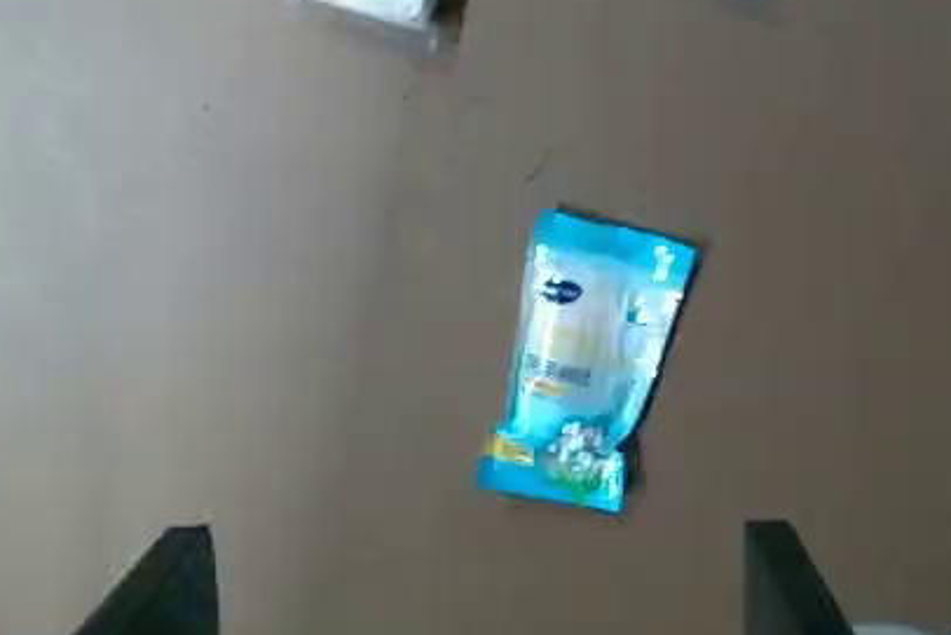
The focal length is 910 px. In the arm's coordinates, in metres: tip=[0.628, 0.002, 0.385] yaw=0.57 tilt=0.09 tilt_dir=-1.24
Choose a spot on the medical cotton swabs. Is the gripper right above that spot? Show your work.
Medical cotton swabs: pixel (586, 362)
Where the gripper would land: (539, 174)
Gap right in the picture ≈ 0.028 m
Gap up in the picture ≈ -0.110 m
Picture right, in the arm's axes = (cos(yaw), sin(yaw)) = (cos(0.57), sin(0.57)) = (0.842, 0.540)
Picture up, in the arm's axes = (-sin(yaw), cos(yaw)) = (-0.540, 0.842)
Move = gap right · picture right + gap up · picture up = 0.028 · (0.842, 0.540) + (-0.110) · (-0.540, 0.842) = (0.083, -0.077) m
New position = tip + move = (0.628, 0.002) + (0.083, -0.077) = (0.711, -0.075) m
Length of the move = √(0.083² + (-0.077)²) = 0.113 m
Lined up (within 0.02 m)? 0.113 ≥ 0.02, so no
